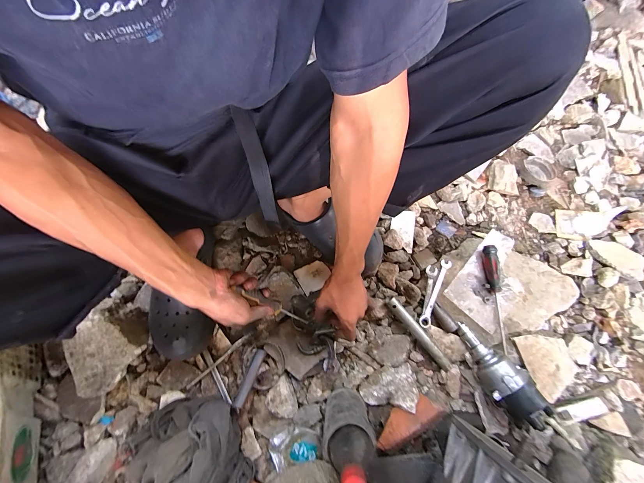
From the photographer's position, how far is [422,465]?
0.424 m

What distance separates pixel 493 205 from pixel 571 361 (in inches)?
14.02

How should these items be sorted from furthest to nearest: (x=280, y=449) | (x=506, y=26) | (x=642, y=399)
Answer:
(x=642, y=399) → (x=280, y=449) → (x=506, y=26)

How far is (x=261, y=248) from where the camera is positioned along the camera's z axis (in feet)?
2.008

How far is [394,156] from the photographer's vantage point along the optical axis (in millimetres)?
273

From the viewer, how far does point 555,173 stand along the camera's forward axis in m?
0.680

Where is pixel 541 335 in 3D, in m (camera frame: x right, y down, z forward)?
(0.435, 0.187, 0.543)

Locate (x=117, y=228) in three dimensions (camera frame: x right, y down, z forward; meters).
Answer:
(-0.229, -0.015, 0.307)

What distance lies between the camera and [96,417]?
49.7cm

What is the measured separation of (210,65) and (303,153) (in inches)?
6.18

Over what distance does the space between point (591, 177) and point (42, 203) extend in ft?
3.328

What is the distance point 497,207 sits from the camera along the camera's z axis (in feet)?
2.181

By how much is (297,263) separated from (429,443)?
16.59 inches

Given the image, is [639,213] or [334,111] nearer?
[334,111]

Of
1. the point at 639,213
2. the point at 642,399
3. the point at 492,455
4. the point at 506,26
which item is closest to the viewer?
the point at 506,26

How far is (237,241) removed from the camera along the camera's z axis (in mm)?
620

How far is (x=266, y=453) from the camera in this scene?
48.8 cm

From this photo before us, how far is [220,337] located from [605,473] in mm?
717

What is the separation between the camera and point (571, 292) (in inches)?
23.17

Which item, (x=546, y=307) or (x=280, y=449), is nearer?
(x=280, y=449)

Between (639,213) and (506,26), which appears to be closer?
(506,26)

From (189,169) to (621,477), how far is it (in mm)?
814

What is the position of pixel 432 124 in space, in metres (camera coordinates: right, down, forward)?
(0.110, -0.116, 0.273)
